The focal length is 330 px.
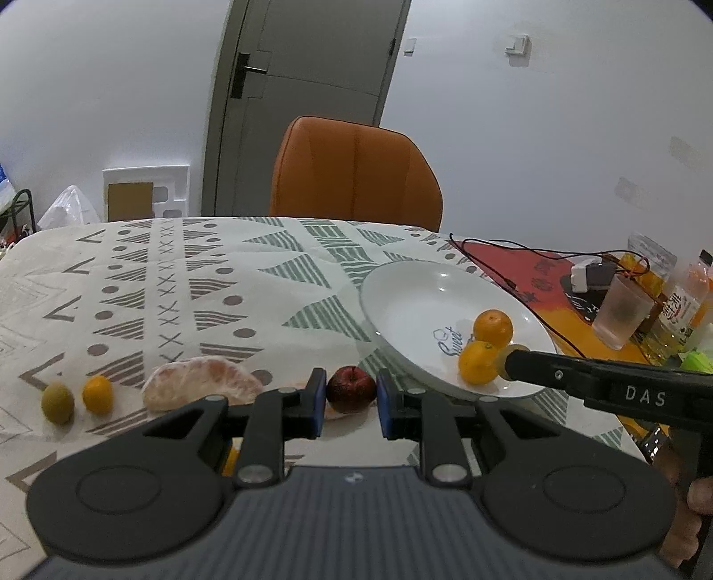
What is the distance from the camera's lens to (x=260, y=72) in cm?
124.6

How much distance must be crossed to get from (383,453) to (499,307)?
233mm

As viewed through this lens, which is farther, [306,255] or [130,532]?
[306,255]

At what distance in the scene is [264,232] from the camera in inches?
17.15

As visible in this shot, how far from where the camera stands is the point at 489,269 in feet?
1.710

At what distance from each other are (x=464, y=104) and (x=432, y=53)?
0.379m

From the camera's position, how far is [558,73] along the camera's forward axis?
682 millimetres

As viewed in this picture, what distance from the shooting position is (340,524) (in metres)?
0.046

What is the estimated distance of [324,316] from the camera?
30.4 centimetres

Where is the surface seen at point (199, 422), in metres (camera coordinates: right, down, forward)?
(-0.041, 0.033, 0.076)

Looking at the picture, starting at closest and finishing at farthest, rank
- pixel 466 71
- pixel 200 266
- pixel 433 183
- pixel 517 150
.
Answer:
pixel 200 266, pixel 433 183, pixel 517 150, pixel 466 71

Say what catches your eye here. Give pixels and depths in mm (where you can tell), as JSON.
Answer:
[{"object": "peeled pomelo segment", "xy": [203, 386], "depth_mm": 196}, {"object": "table", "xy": [178, 286], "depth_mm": 289}, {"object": "frosted cup", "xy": [622, 312], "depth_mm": 379}, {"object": "dark red apple", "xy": [352, 387], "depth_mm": 136}, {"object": "green fruit", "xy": [57, 402]}, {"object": "orange chair", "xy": [357, 174], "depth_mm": 786}]

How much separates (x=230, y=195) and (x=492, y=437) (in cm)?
169.7

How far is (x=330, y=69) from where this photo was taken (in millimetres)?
1358

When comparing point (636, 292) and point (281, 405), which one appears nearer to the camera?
point (281, 405)

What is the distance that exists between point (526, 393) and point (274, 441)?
0.223 meters

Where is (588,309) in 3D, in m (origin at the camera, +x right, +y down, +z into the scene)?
(0.439, 0.022, 0.506)

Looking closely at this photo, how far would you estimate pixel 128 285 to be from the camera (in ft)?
0.899
